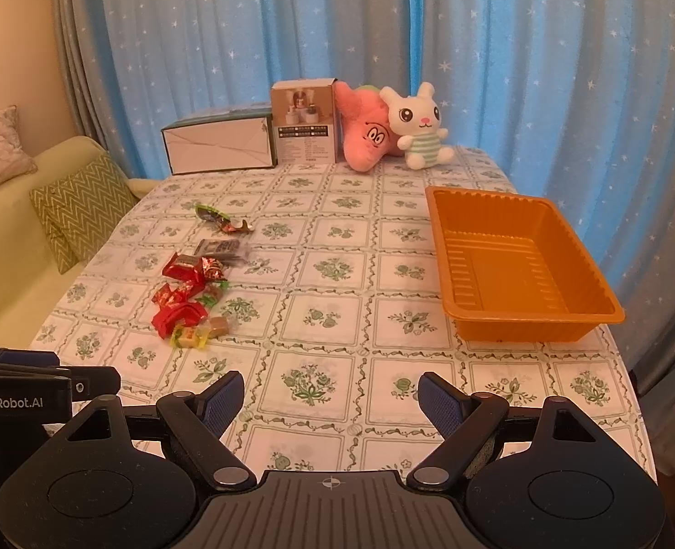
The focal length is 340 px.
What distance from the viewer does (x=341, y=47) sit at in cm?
80.7

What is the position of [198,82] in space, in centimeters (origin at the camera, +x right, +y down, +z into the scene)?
(-47.8, -68.0, 99.7)

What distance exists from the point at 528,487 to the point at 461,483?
1.4cm

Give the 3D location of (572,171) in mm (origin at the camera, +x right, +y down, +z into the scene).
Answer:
(656, -298, 761)

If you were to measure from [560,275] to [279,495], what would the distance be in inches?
18.53

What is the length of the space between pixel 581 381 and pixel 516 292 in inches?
5.84

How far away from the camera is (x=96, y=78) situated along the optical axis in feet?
3.43

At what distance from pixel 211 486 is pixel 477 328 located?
1.025 feet

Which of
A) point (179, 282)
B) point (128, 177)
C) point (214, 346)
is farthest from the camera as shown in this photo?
point (128, 177)

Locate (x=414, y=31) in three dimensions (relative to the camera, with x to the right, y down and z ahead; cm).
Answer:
(19.5, -61.5, 68.9)

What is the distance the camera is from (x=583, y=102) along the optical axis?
63.6cm

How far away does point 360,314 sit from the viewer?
1.257 feet

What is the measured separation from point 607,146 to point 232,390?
1016 mm

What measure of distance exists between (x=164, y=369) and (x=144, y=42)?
1315 millimetres

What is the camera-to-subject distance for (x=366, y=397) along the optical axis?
30.1 cm

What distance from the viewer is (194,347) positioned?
0.35m

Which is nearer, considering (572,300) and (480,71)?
(572,300)

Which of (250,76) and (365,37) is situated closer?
(365,37)

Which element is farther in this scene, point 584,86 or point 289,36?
point 289,36

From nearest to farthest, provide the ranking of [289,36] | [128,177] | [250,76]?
[289,36]
[250,76]
[128,177]

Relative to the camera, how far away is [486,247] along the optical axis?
1.560ft

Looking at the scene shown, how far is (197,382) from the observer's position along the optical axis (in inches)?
12.53

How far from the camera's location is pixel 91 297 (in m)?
0.43
